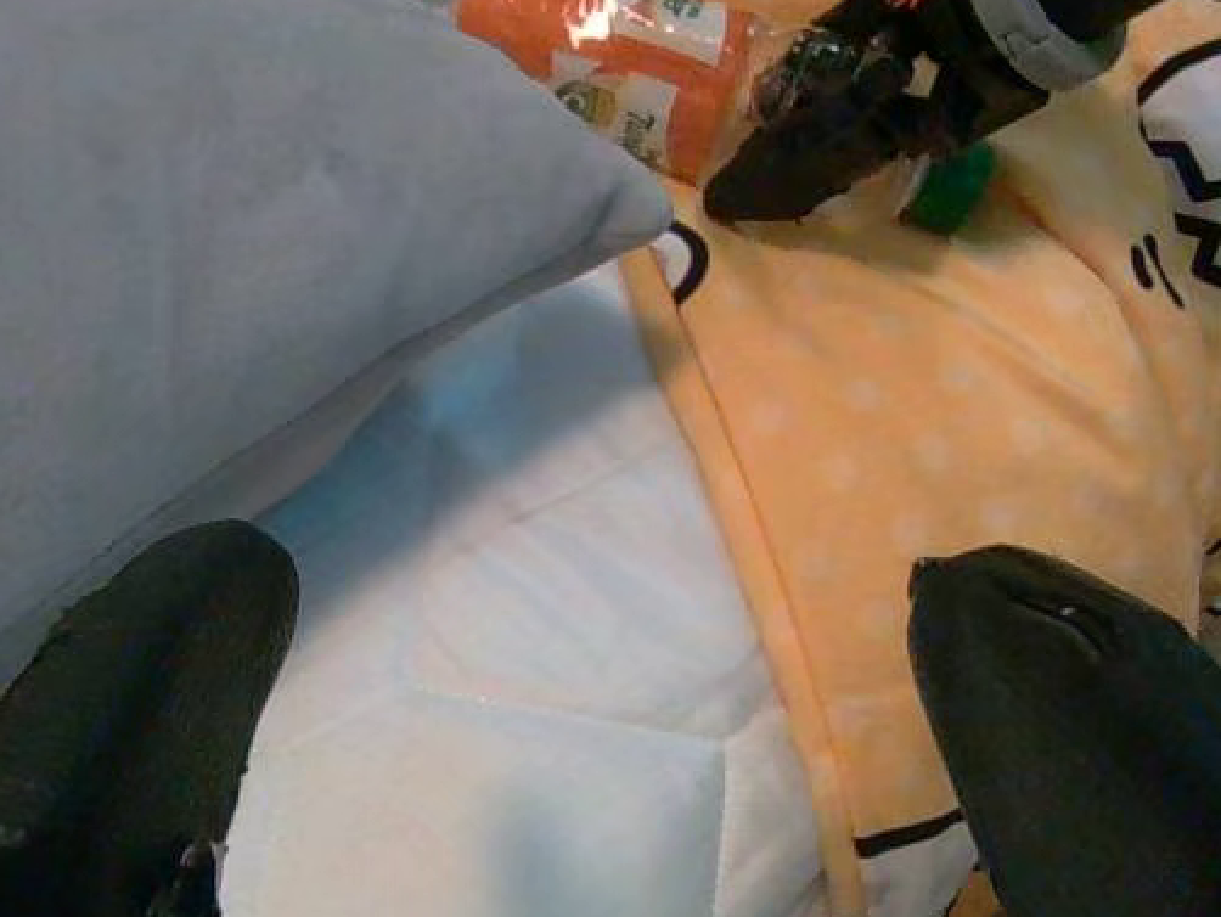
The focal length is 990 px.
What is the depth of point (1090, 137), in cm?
32.6
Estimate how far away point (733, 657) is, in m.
0.284
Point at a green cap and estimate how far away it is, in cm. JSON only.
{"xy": [952, 186], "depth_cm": 31.6}
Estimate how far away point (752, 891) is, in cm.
27.7
